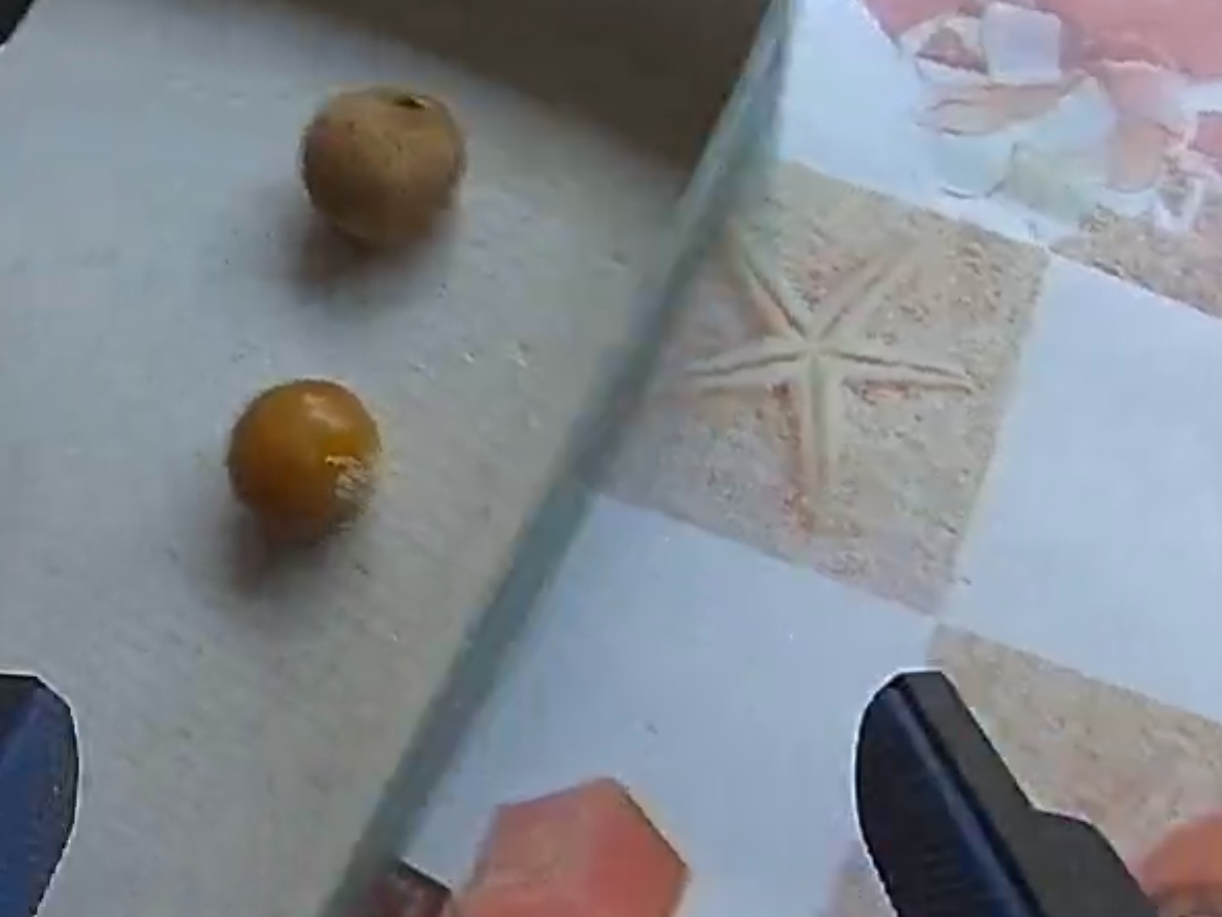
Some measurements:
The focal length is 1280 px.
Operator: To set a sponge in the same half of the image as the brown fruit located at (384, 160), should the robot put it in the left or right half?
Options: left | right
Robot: left
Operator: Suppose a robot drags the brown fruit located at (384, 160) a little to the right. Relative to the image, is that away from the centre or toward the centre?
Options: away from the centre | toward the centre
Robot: toward the centre
